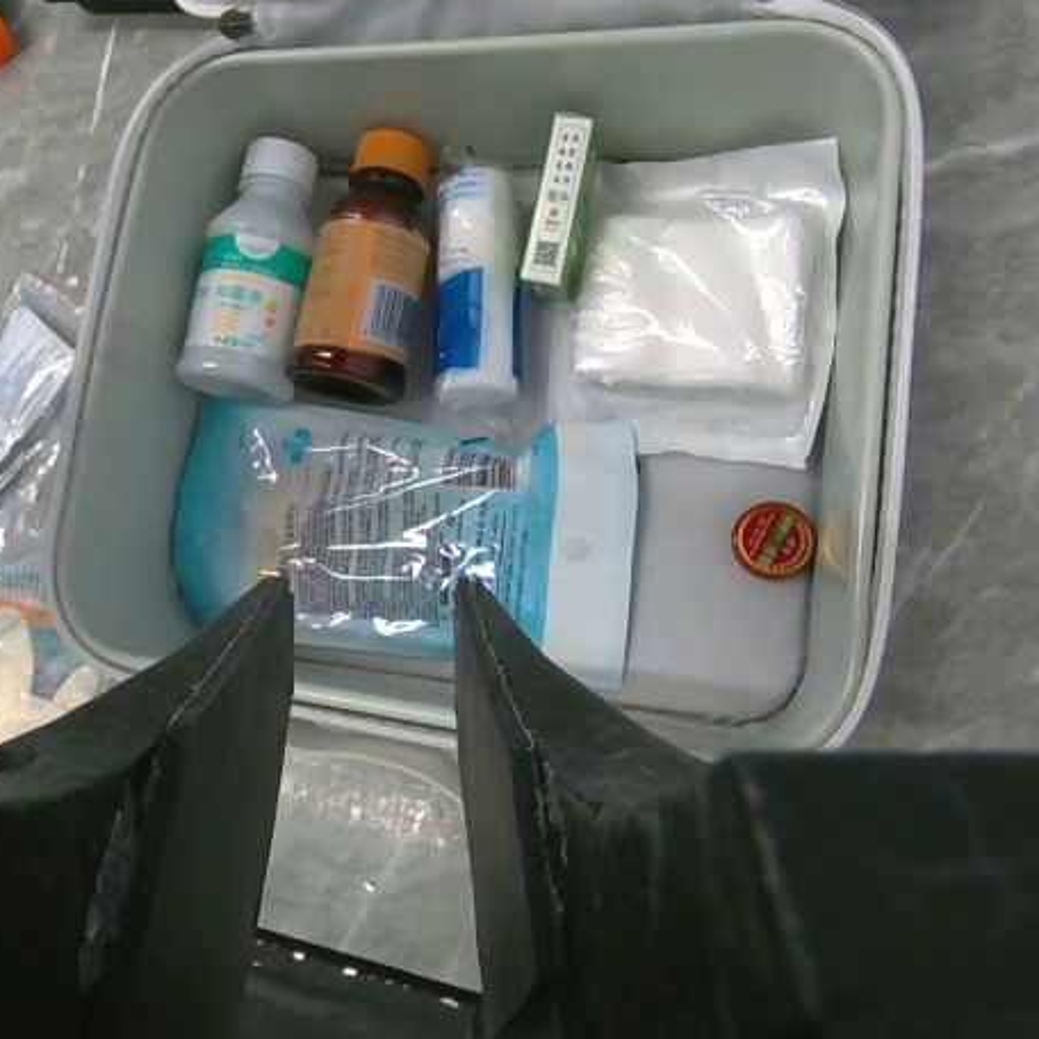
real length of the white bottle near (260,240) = 102 mm
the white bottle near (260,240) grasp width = 40 mm
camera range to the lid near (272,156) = 346 mm
